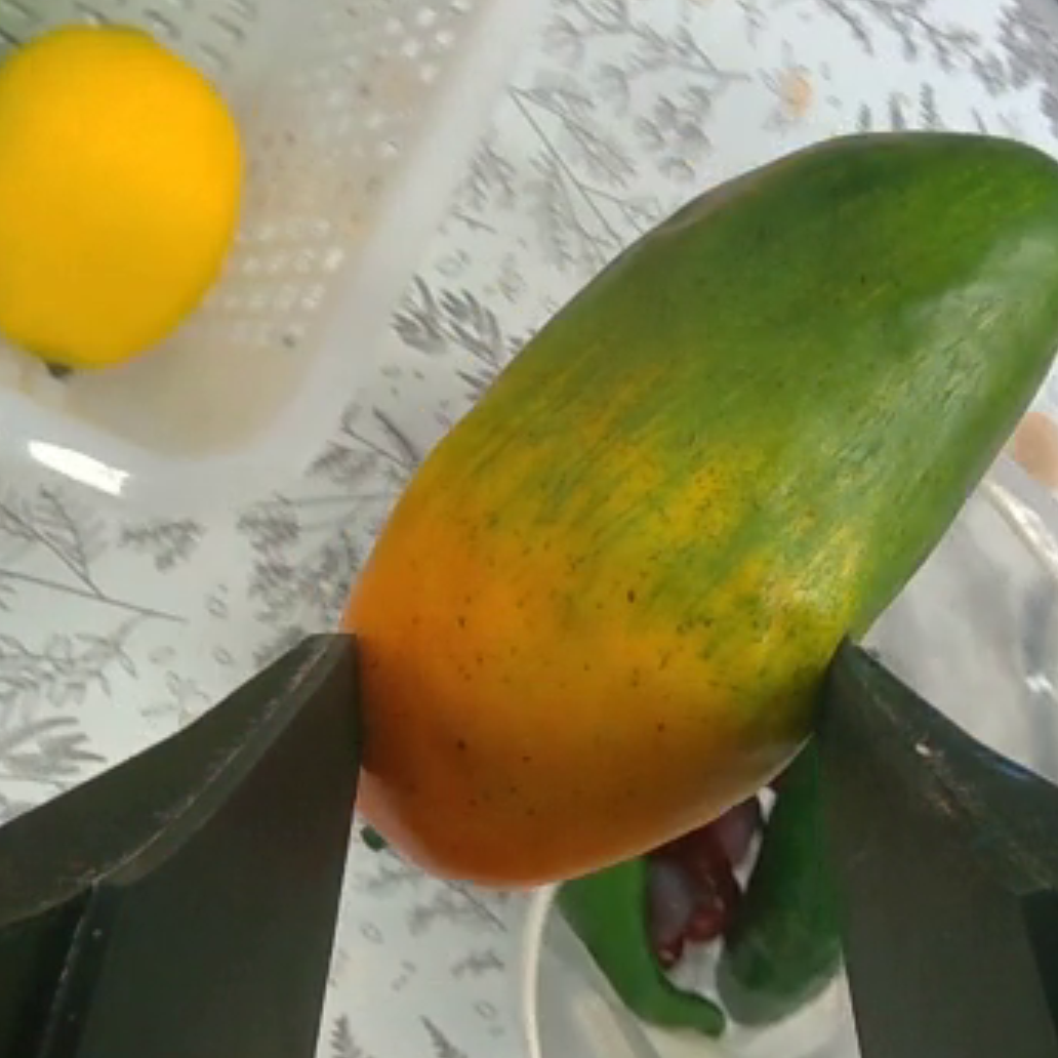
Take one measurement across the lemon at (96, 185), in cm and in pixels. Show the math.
Real span ≈ 8.3 cm
Edges: (64, 367), (124, 28)
Span in the image = √((124 − 64)² + (367 − 28)²) = 344 px
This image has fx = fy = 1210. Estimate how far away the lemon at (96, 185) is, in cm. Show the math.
Distance from the camera = focal length × real span ÷ span in the image = 1210 × 8.3 ÷ 344 = 29.2 cm
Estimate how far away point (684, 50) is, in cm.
43.9
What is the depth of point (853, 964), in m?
0.120
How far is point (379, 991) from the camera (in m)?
0.388
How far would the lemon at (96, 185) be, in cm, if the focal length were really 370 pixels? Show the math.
Distance from the camera = focal length × real span ÷ span in the image = 370 × 8.3 ÷ 344 = 8.9 cm
